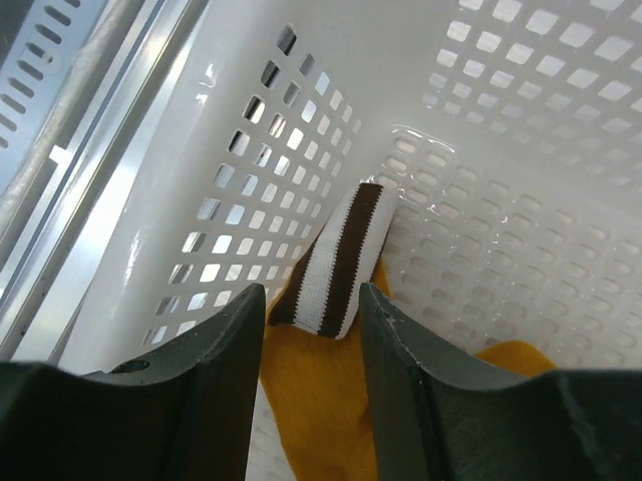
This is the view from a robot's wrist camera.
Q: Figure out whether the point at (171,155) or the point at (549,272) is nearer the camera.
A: The point at (171,155).
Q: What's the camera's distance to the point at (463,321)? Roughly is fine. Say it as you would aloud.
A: One hundred eighty-five millimetres.
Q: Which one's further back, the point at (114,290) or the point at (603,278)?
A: The point at (603,278).
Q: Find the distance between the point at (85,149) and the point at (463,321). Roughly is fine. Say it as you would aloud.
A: Two hundred twenty-one millimetres.
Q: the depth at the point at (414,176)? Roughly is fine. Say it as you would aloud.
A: One hundred eighty-six millimetres.
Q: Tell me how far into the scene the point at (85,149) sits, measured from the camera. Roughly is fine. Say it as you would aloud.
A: Two hundred eighteen millimetres.
